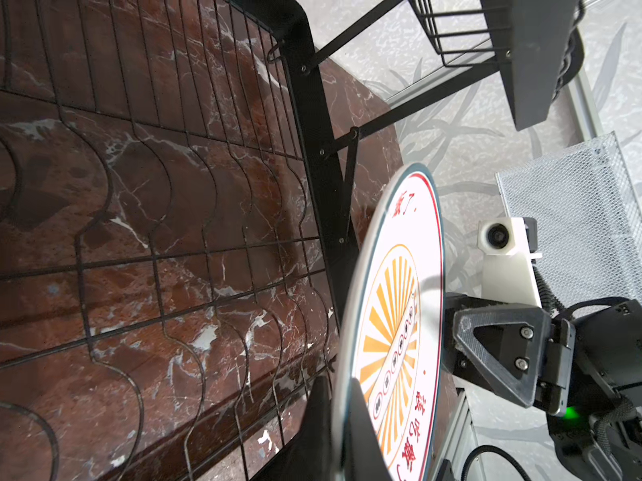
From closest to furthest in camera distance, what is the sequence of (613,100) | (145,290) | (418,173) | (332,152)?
(418,173) → (145,290) → (332,152) → (613,100)

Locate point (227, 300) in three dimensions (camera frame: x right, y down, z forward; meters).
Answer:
(-0.080, 0.049, 0.241)

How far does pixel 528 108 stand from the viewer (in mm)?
142

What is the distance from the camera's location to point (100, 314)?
17.9 cm

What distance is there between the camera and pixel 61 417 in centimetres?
15.8

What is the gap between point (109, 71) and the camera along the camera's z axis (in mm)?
212

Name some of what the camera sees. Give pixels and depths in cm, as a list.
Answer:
- marble table [43,175]: 17.4 cm

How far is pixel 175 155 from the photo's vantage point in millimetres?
236

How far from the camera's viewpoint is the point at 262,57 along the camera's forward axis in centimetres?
34.5

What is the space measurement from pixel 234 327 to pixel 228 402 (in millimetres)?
55

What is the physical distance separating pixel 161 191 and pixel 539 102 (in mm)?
259

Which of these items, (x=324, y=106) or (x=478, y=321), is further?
(x=324, y=106)

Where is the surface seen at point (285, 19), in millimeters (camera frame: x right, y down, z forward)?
(-39, -238, 313)

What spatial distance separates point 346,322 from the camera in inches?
3.12

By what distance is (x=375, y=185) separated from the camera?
522mm

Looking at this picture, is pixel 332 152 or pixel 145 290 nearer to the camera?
pixel 145 290

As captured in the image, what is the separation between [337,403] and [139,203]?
20.4cm

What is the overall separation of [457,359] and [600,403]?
0.141m
